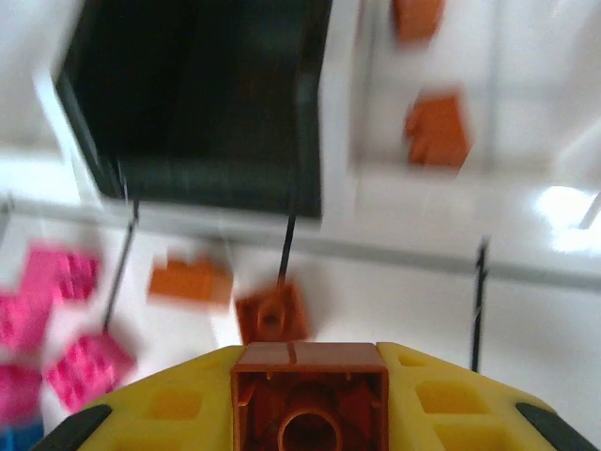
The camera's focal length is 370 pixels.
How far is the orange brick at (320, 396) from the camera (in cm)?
7.1
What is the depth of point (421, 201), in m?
0.16
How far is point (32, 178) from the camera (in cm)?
20.5
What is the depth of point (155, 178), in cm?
18.4
